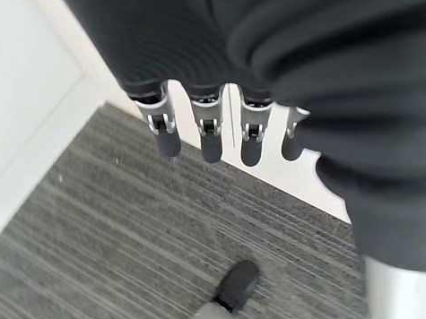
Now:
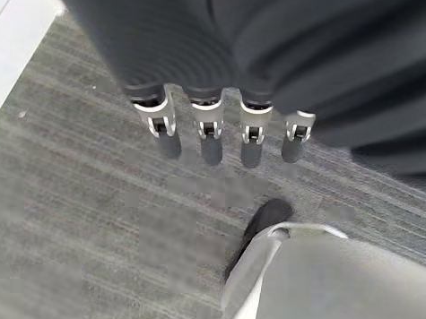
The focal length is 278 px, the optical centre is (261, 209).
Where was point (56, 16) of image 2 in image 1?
[99, 106]
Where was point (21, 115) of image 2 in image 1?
[60, 179]
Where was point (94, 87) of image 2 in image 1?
[117, 161]
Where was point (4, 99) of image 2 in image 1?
[50, 166]
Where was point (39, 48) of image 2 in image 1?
[82, 129]
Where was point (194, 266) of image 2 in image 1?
[171, 314]
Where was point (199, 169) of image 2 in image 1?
[187, 231]
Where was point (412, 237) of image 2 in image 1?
[367, 307]
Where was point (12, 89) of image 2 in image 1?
[56, 159]
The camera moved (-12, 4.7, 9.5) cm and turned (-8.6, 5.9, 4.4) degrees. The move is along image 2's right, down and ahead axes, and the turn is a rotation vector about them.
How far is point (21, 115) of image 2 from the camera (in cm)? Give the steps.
Match in image 1: (60, 179)
Lens distortion: small
With the camera's turn undone = (60, 179) rotated by (8.6, -5.9, -4.4) degrees = (3, 150)
Parallax in y = 150 - 115 = 35 px
Pixels from centre = 150 - 209 = -59 px
Depth = (focal length * move down - pixels from centre * move ahead) / parallax = (278 * 4.7 - (-59) * 9.5) / 35 = (1306.6 - (-560.5)) / 35 = 1867.1 / 35 = 53.3 cm
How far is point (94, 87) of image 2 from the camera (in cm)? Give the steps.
Match in image 1: (117, 161)
Lens distortion: small
With the camera's turn undone = (117, 161) rotated by (8.6, -5.9, -4.4) degrees = (67, 126)
Parallax in y = 126 - 87 = 39 px
Pixels from centre = 126 - 209 = -83 px
Depth = (focal length * move down - pixels from centre * move ahead) / parallax = (278 * 4.7 - (-83) * 9.5) / 39 = (1306.6 - (-788.5)) / 39 = 2095.1 / 39 = 53.7 cm
